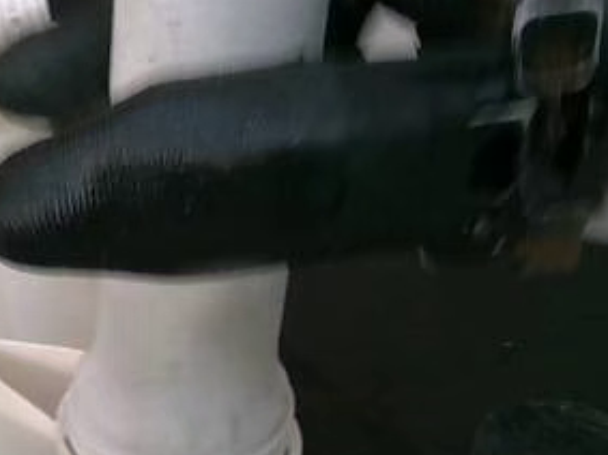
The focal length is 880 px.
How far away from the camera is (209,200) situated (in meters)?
0.111

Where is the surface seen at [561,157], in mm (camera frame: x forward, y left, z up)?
(129, -35, 9)

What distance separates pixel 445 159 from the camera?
0.121 meters

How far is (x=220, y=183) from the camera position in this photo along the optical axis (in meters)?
0.110

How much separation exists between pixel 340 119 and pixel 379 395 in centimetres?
20.1

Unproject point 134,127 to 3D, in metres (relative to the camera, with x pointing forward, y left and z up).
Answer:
(0.111, 0.021, 0.012)

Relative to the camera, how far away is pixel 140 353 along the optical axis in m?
0.181

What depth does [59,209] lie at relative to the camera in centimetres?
10.9

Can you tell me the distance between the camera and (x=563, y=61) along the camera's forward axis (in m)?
0.126

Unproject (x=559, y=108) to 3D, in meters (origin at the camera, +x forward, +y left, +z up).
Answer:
(0.127, -0.034, 0.015)

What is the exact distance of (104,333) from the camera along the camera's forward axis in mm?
188

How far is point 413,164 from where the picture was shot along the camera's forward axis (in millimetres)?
119

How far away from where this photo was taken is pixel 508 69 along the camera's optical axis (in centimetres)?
12.3
